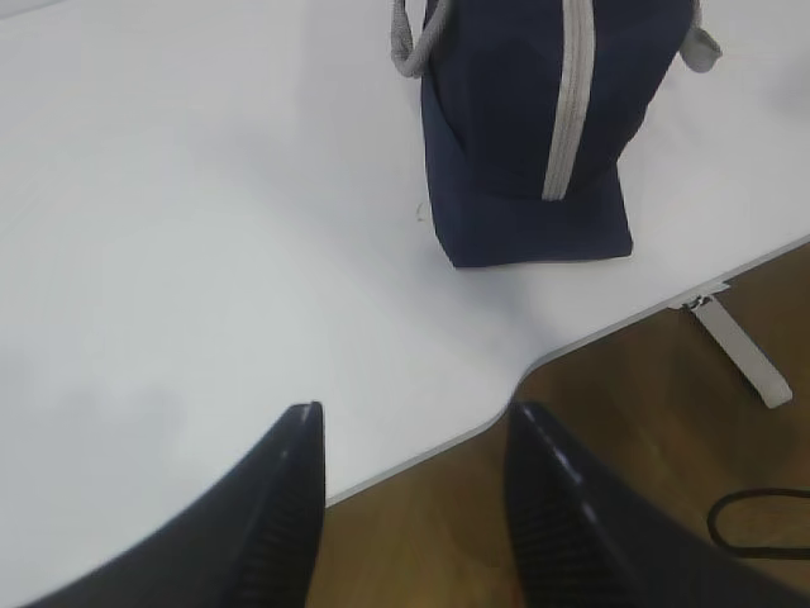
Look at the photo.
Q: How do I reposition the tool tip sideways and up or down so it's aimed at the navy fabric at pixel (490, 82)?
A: 4.4 centimeters to the right / 5.2 centimeters up.
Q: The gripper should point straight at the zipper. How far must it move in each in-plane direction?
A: 8.7 centimeters to the right / 7.6 centimeters up.
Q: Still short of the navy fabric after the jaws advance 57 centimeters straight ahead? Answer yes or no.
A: No.
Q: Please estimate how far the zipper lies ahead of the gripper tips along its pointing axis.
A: 25.7 centimeters.
